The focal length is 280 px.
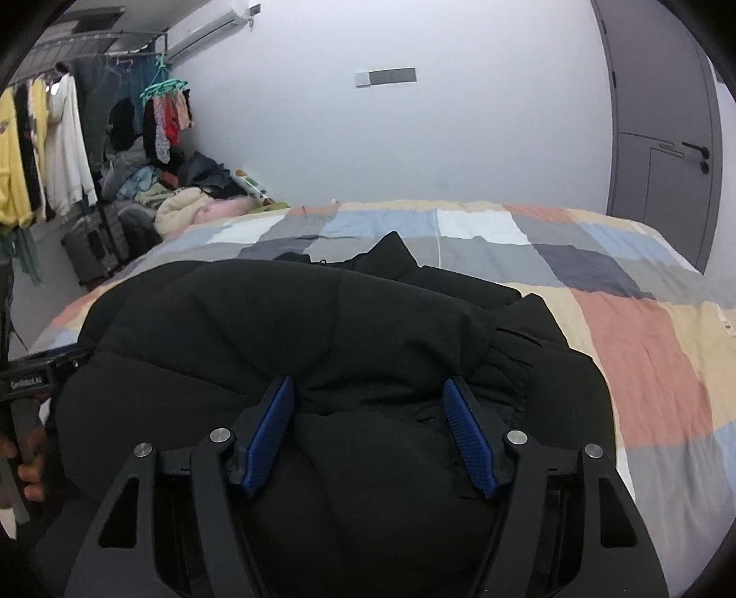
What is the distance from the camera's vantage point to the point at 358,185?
161.7cm

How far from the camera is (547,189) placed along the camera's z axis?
1.325m

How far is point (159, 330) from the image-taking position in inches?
4.76

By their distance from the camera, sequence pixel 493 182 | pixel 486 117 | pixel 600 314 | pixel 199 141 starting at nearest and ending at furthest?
pixel 600 314, pixel 486 117, pixel 493 182, pixel 199 141

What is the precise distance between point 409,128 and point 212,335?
162.6 cm

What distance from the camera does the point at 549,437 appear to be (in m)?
0.098

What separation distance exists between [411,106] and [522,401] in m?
1.646

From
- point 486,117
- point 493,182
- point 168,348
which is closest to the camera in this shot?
point 168,348

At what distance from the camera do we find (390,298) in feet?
0.427

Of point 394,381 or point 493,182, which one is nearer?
point 394,381

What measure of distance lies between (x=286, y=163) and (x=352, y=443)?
1868 millimetres

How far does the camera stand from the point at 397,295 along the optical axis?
0.431ft

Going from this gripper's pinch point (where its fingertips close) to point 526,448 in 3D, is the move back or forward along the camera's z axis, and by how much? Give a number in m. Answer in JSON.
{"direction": "back", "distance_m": 0.068}

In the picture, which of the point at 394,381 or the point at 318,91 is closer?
the point at 394,381

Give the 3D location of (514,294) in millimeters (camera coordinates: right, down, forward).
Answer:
(147, -12, 253)

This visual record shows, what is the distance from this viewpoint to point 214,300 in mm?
128

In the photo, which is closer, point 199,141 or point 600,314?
point 600,314

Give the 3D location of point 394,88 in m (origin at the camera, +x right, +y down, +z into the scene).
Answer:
(0.164, -1.213, 1.222)

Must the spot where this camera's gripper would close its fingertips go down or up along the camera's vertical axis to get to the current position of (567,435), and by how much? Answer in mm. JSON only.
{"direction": "down", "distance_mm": 24}

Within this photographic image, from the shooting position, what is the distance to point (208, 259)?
0.581 m

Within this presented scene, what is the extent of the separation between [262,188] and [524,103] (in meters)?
1.749

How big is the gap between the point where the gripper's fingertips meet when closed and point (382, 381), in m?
0.011

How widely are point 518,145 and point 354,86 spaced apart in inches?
38.71

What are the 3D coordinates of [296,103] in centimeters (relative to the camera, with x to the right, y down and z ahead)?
(-42.0, -123.9, 136.4)

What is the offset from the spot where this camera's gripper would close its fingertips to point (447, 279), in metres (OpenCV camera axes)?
(0.082, -0.064, 0.150)

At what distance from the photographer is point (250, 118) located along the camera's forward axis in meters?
1.447

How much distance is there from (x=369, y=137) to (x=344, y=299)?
1625mm
